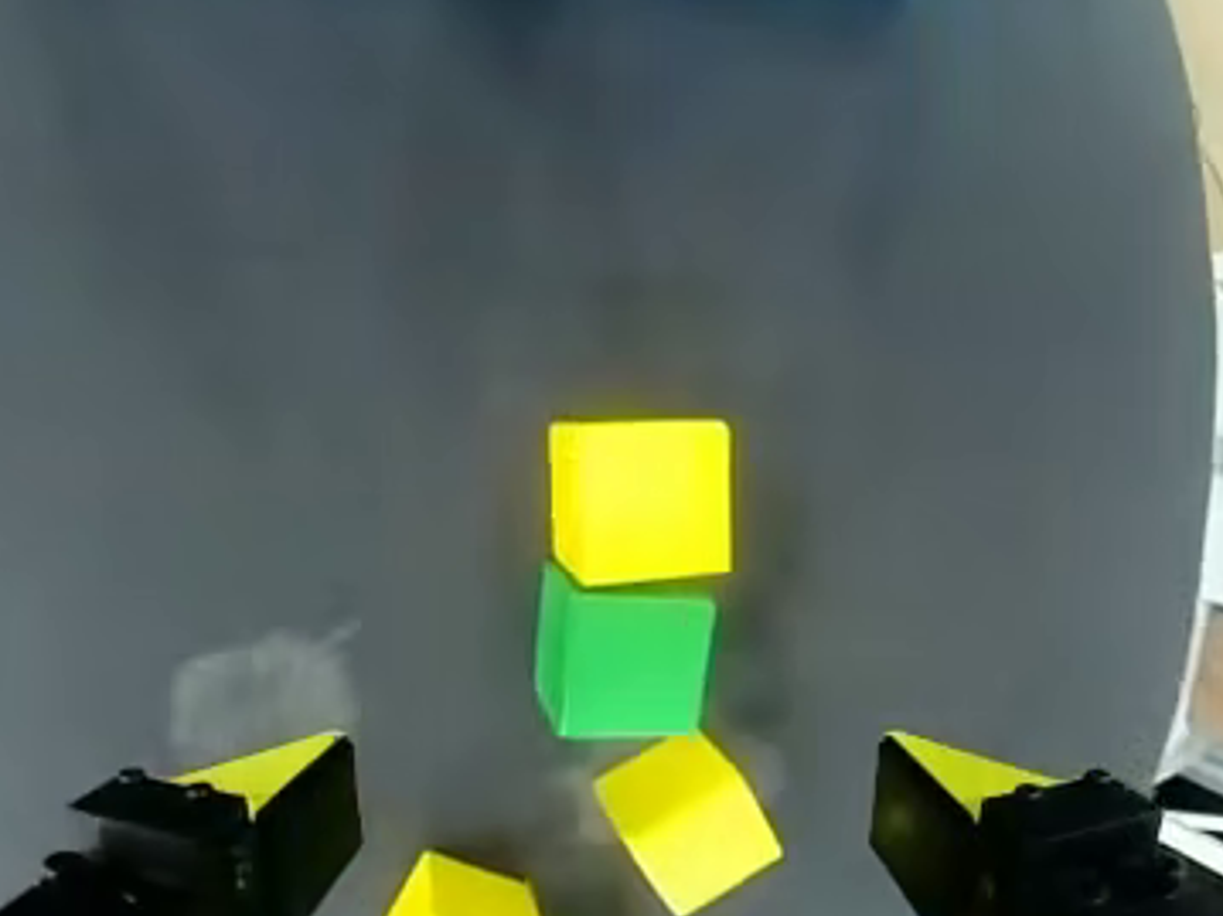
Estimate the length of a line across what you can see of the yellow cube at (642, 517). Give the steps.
Physical size ≈ 3.0 cm
Edges: (642, 417), (642, 583)
Size in the image = 583 − 417 = 166 px
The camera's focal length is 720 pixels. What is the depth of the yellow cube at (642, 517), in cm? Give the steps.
Distance from the camera = focal length × physical size ÷ size in the image = 720 × 3.0 ÷ 166 = 13.0 cm
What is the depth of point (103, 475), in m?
0.126
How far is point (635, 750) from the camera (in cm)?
16.5
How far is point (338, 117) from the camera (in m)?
0.131
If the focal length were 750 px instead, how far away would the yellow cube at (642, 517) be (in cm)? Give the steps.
Distance from the camera = focal length × physical size ÷ size in the image = 750 × 3.0 ÷ 166 = 13.6 cm
